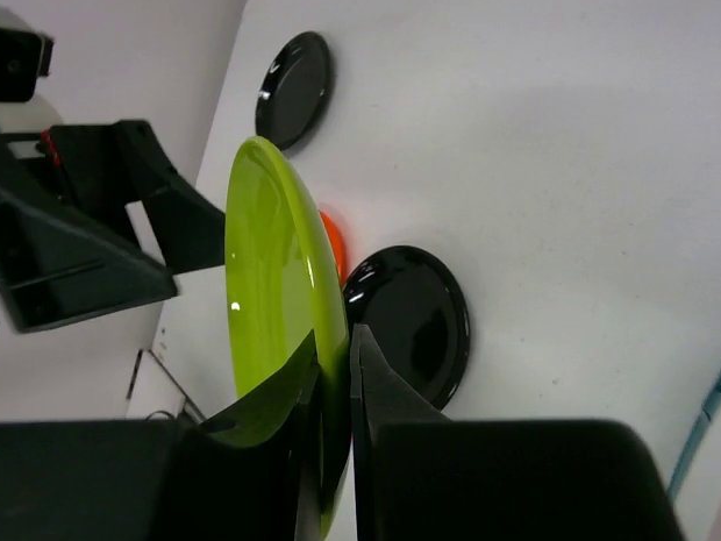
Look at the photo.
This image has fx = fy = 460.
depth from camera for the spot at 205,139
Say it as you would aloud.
Eighty-one centimetres
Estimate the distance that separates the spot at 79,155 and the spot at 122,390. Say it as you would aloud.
Sixty-eight centimetres
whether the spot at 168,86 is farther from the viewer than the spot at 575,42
Yes
